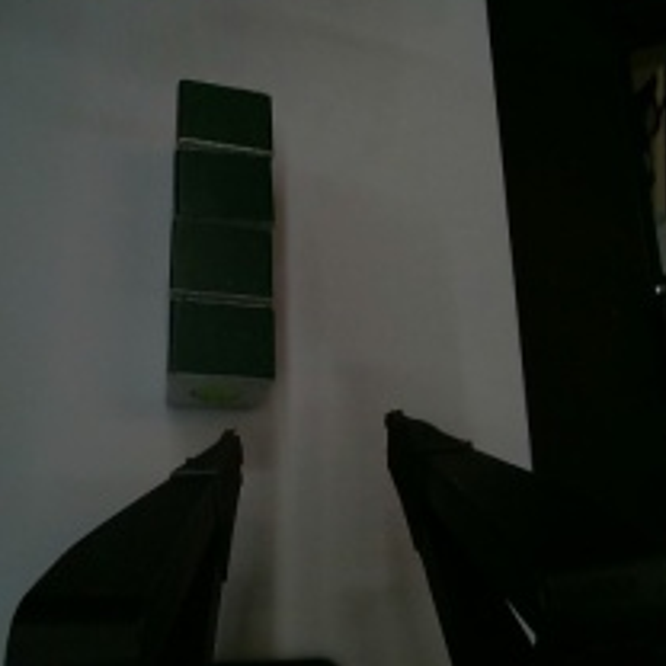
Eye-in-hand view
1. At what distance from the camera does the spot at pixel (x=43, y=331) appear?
6.9in
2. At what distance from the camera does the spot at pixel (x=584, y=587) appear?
2.9in
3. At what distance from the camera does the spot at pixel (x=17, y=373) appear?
6.7in
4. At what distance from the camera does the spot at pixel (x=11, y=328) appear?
6.8in
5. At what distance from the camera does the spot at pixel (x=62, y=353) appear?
6.9in
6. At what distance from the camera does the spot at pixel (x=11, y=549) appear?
6.2in
